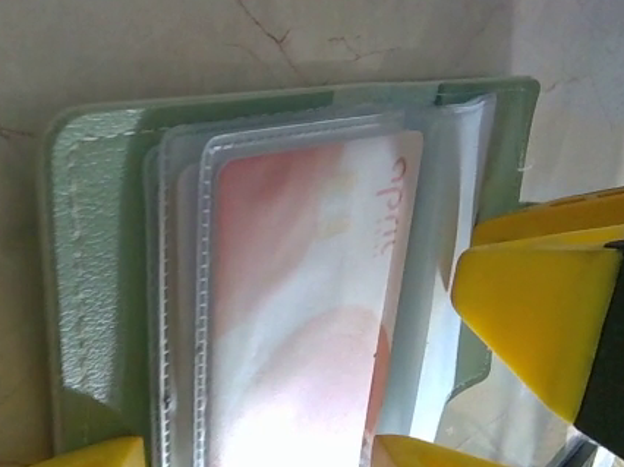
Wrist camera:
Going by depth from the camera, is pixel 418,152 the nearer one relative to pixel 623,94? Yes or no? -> yes
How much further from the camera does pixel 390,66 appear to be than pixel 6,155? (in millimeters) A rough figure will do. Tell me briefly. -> How much farther pixel 390,66 is than pixel 6,155 from the camera: 63mm.
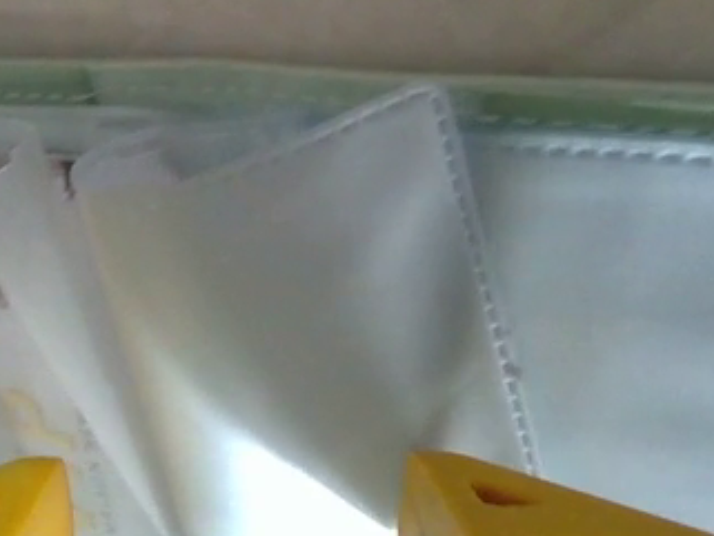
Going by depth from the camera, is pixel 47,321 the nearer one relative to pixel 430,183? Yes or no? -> no
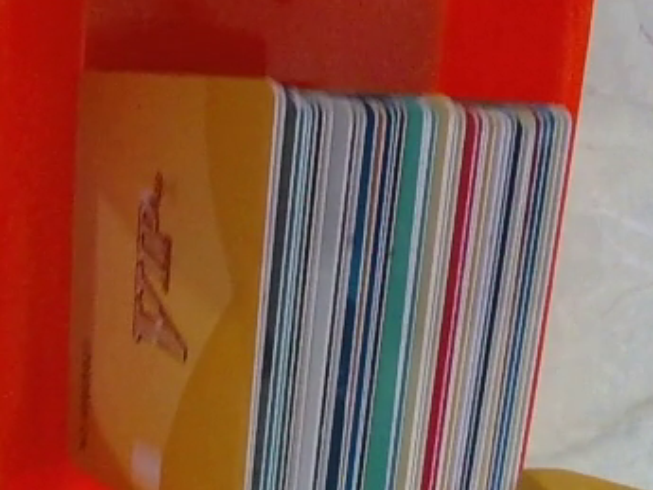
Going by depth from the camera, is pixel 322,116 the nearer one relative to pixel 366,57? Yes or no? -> yes
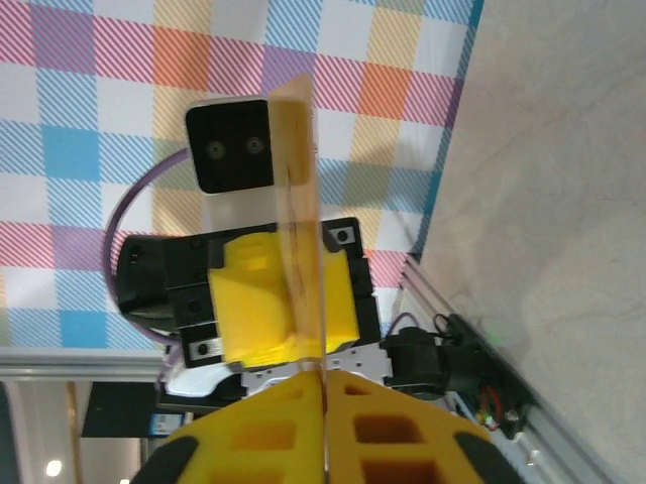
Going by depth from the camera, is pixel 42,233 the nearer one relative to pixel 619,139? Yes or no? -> no
